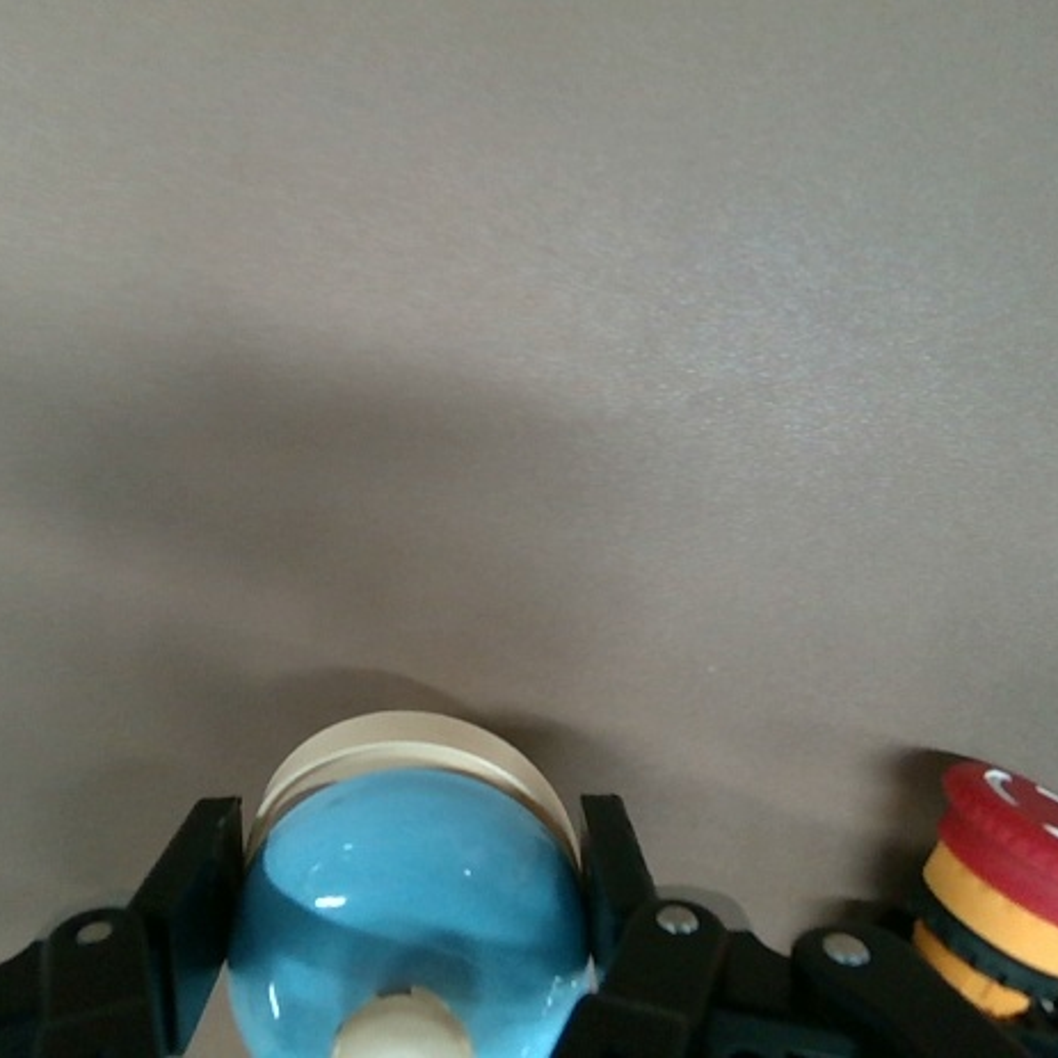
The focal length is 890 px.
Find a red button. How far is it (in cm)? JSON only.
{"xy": [1031, 855], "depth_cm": 15.3}
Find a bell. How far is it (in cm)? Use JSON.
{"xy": [405, 887], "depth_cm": 12.6}
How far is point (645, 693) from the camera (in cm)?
18.0
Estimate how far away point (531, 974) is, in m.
0.128
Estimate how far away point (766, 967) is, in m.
0.110
